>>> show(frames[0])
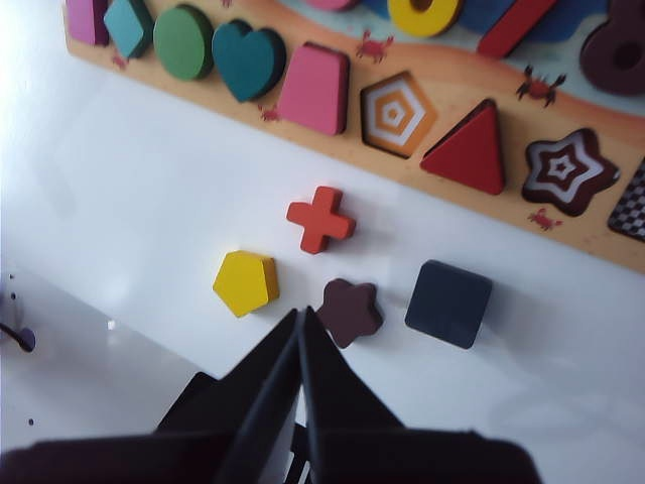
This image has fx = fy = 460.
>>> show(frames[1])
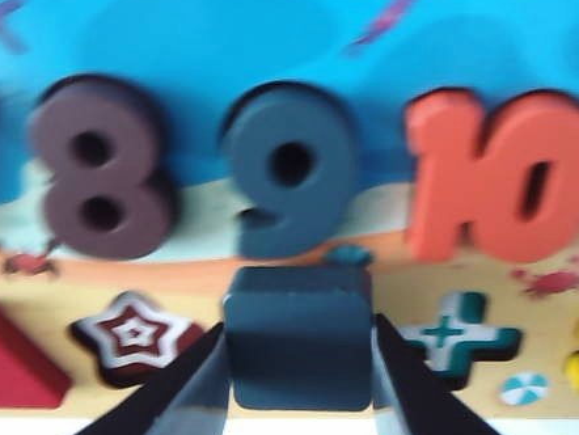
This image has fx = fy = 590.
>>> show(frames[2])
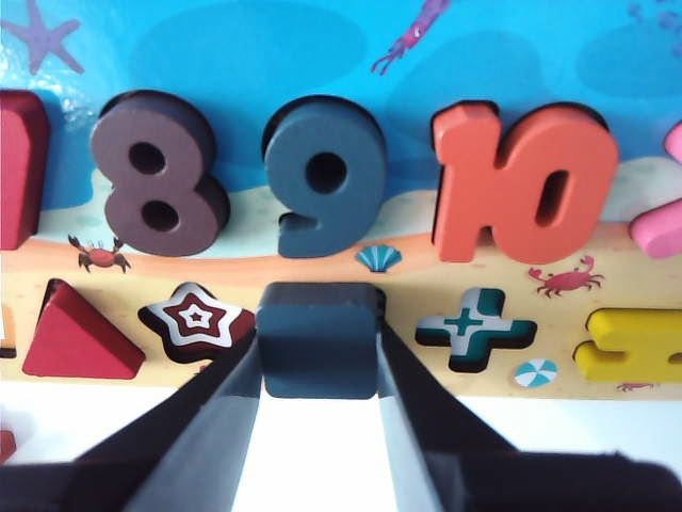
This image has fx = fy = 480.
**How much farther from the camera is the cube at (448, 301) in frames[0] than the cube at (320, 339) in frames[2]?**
8.1 cm

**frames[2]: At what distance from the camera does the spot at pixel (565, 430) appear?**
roughly 17.1 cm

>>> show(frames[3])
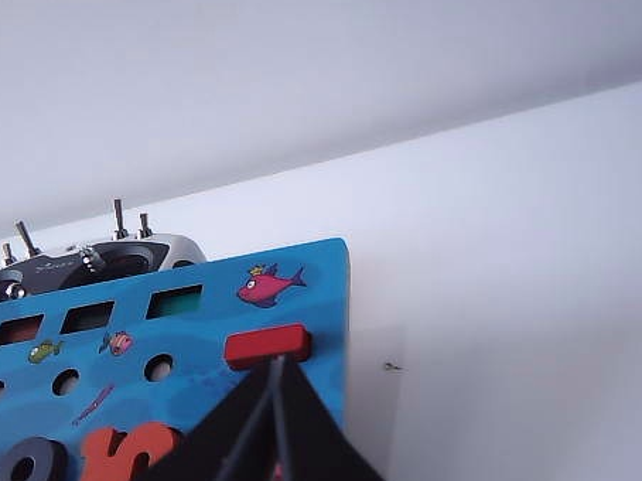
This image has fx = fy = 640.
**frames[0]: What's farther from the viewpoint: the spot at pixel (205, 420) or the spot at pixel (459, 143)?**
the spot at pixel (459, 143)

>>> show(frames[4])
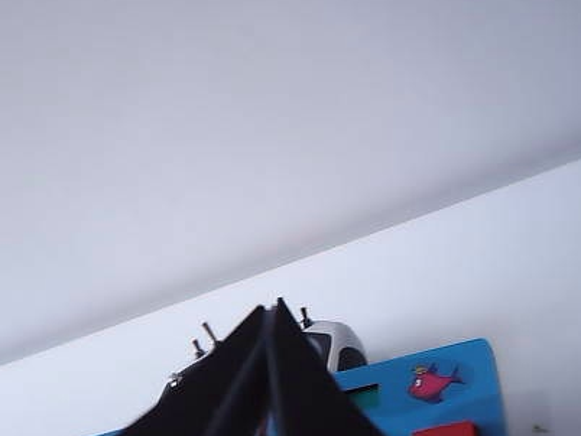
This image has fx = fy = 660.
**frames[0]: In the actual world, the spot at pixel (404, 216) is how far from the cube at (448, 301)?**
roughly 4.5 cm

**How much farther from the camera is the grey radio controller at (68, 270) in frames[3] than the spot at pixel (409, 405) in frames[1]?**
27.6 cm

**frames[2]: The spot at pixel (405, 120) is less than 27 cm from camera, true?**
yes

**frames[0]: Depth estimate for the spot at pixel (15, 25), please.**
roughly 29.1 cm

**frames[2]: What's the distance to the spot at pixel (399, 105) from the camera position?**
roughly 10.6 cm

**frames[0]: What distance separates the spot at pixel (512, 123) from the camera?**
roughly 18.3 cm

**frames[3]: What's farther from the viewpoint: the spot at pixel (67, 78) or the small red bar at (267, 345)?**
the spot at pixel (67, 78)

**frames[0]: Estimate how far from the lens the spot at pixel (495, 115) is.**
roughly 18.1 cm

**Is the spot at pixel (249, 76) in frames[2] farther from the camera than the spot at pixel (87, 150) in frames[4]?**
no

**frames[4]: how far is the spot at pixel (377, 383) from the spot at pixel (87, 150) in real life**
roughly 43.8 cm

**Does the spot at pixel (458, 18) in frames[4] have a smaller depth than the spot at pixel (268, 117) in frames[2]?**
no

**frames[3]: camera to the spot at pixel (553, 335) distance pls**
roughly 29.2 cm

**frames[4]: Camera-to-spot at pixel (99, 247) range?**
roughly 77.0 cm

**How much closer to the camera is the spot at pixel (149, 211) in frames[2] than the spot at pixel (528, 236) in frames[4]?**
42.1 cm

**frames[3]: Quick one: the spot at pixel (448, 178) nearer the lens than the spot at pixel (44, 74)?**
yes

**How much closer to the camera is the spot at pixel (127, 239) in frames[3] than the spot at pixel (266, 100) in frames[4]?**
24.9 cm

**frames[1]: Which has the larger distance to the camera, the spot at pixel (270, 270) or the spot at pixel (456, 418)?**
the spot at pixel (270, 270)

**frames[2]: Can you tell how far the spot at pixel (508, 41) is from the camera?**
roughly 9.8 cm

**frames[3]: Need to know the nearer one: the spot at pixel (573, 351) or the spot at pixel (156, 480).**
the spot at pixel (156, 480)

